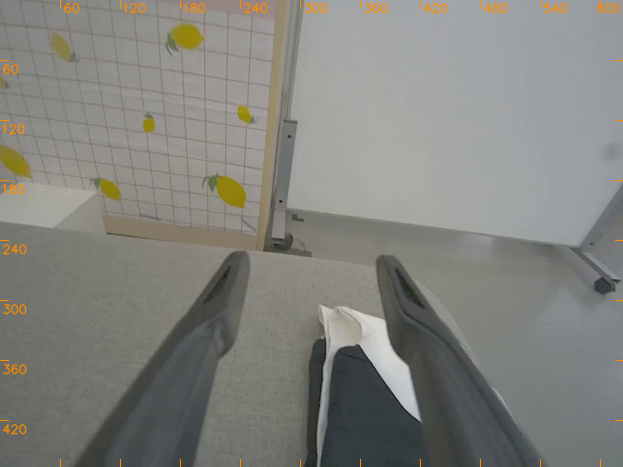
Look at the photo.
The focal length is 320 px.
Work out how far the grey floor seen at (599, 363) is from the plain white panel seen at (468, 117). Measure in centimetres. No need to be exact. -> 72
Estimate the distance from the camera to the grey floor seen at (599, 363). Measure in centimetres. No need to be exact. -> 81
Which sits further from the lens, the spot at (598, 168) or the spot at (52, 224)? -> spot at (598, 168)
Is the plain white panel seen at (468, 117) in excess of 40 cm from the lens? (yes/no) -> Yes.
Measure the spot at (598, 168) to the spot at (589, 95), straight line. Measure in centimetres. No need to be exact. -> 24
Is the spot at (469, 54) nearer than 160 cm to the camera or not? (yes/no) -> Yes.
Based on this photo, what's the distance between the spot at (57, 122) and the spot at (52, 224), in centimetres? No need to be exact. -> 25
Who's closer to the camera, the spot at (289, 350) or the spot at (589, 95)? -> spot at (289, 350)
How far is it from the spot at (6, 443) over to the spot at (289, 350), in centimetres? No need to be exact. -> 20
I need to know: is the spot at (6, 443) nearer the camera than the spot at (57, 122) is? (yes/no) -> Yes.
